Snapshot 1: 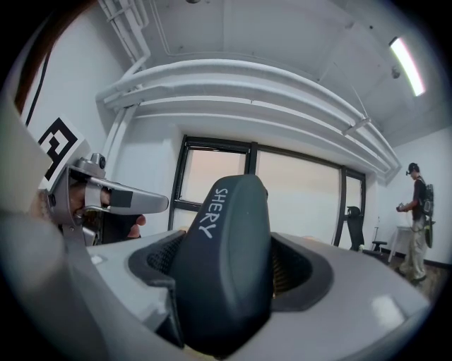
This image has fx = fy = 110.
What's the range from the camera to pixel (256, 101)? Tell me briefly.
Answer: Measured from the camera, pixel (256, 101) is 878 mm away.
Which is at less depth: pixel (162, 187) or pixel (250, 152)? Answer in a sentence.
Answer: In this photo, of pixel (162, 187) and pixel (250, 152), the one closer to the camera is pixel (162, 187).
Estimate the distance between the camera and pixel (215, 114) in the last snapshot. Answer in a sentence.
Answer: Looking through the camera, pixel (215, 114) in the last snapshot is about 1111 mm away.
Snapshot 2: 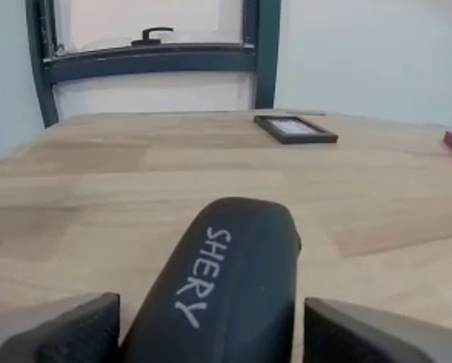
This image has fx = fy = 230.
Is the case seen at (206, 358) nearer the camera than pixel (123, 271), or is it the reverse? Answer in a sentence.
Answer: Between the case seen at (206, 358) and pixel (123, 271), the lens is nearest to the case seen at (206, 358).
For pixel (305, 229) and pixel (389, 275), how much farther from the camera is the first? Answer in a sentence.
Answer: Subtracting the depth of pixel (389, 275) from that of pixel (305, 229) gives 48 mm.
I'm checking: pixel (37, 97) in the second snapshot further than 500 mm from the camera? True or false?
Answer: true
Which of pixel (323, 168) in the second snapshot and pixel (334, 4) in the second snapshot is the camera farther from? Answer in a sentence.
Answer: Between pixel (323, 168) in the second snapshot and pixel (334, 4) in the second snapshot, the object deeper in the scene is pixel (334, 4) in the second snapshot.
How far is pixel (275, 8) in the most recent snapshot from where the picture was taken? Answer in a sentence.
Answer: Seen from the camera, pixel (275, 8) in the most recent snapshot lies at a depth of 724 mm.
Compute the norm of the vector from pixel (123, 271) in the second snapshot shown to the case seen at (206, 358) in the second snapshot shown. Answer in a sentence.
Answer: Between pixel (123, 271) in the second snapshot shown and the case seen at (206, 358) in the second snapshot shown, the distance is 105 mm.
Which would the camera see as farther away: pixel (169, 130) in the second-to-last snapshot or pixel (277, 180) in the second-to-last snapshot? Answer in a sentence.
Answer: Of pixel (169, 130) in the second-to-last snapshot and pixel (277, 180) in the second-to-last snapshot, the more remote from the camera is pixel (277, 180) in the second-to-last snapshot.
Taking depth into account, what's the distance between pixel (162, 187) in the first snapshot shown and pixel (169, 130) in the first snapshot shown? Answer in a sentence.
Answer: Pixel (162, 187) in the first snapshot shown and pixel (169, 130) in the first snapshot shown are 644 mm apart.
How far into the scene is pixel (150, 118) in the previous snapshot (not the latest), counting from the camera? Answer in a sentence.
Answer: The camera sees pixel (150, 118) in the previous snapshot (not the latest) at a depth of 1122 mm.
